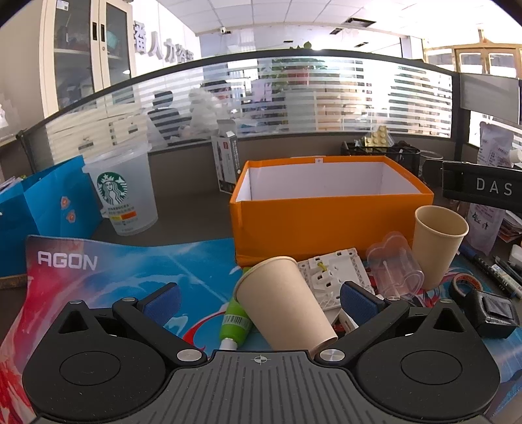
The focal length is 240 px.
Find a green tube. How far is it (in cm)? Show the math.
Location: (236, 325)
Edges: (222, 322), (250, 330)
Size in the image = √((250 - 222)² + (330 - 322)²) = 29 px
Actual size ≈ 3.0 cm
Distance from the camera = focal length × actual size / size in the image = 240 × 3.0 / 29 = 24.8 cm
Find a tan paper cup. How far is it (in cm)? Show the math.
Location: (272, 292)
Edges: (258, 329), (311, 291)
Size in the image = √((311 - 258)² + (329 - 291)²) = 65 px
Actual size ≈ 6.0 cm
Distance from the camera = focal length × actual size / size in the image = 240 × 6.0 / 65 = 22.2 cm
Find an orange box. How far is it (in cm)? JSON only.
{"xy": [299, 208], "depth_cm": 29.6}
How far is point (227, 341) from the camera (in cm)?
22.1
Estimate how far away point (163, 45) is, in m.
2.286
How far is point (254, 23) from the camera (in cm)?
347.3
